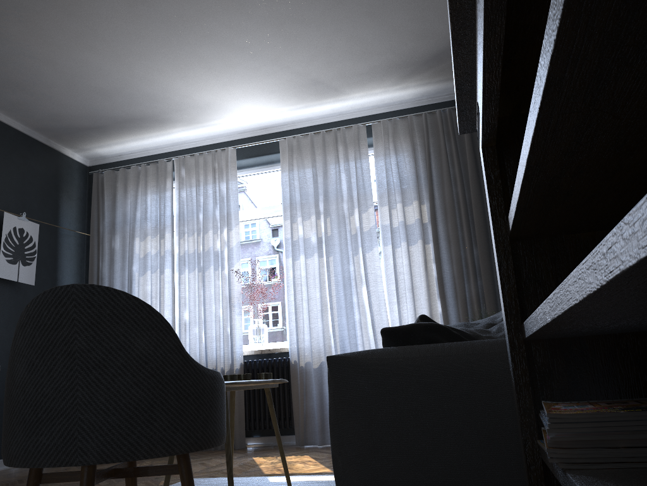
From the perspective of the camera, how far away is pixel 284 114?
5.31 m

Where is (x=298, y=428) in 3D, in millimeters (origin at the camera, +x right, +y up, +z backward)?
(-211, -1486, -4733)

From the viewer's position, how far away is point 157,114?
5.15 m

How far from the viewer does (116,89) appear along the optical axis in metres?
4.67

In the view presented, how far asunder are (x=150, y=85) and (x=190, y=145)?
1146mm

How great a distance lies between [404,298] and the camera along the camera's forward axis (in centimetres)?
467

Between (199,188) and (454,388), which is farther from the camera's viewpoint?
(199,188)

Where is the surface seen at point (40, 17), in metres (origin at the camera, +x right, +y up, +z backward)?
(-1.89, 1.56, -3.73)

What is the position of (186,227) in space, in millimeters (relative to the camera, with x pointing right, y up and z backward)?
(-1326, 236, -5405)

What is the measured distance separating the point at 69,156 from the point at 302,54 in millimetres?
2895

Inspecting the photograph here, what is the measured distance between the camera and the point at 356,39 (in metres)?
4.21

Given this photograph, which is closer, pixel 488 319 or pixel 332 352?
pixel 488 319

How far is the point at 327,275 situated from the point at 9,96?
10.0 feet

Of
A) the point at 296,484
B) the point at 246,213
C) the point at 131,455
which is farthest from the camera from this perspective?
the point at 246,213

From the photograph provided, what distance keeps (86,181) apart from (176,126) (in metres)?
1.37

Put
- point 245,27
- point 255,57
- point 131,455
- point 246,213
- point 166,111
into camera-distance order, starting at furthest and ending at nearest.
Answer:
point 246,213 > point 166,111 > point 255,57 > point 245,27 > point 131,455

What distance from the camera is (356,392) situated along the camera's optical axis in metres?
1.42

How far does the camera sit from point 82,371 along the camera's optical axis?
4.74ft

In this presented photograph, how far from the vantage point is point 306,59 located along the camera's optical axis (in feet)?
14.5

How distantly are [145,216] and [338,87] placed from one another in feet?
7.48

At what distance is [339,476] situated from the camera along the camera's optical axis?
1482 millimetres

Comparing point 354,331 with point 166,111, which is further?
point 166,111

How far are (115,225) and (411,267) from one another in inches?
119
